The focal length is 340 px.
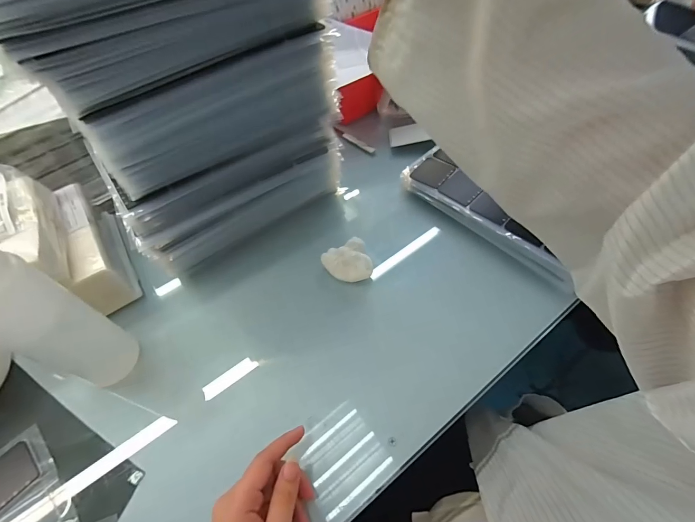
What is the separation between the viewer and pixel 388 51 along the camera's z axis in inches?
9.66

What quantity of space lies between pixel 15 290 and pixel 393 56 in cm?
34.8

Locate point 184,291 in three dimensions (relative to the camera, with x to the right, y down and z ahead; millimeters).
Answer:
(-236, 44, 494)

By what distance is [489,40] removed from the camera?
203 mm

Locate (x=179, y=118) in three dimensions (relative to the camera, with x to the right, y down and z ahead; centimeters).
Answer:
(-17.6, -14.8, 35.7)

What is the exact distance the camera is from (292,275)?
56.4 cm

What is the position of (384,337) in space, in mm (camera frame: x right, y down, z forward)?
(64, 133, 593)

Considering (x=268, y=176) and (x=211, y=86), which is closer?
(x=211, y=86)

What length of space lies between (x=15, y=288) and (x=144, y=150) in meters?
0.168

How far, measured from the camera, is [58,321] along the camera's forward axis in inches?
12.40

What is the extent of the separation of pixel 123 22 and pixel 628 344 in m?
0.449

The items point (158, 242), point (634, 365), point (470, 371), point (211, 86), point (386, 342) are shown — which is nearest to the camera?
point (634, 365)

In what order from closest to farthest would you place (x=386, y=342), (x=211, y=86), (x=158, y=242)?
(x=211, y=86), (x=158, y=242), (x=386, y=342)

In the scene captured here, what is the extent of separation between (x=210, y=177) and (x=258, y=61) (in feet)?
0.463

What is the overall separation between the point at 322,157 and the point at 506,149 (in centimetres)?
28.2

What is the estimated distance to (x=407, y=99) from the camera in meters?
0.267

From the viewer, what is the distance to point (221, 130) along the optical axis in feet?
1.297

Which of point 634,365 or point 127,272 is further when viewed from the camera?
point 127,272

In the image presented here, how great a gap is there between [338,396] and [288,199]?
347 mm

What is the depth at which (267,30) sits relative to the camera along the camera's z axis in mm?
346

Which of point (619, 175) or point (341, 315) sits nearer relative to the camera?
point (619, 175)

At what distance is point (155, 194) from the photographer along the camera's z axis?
1.301ft

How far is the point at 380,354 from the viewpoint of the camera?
0.594 m
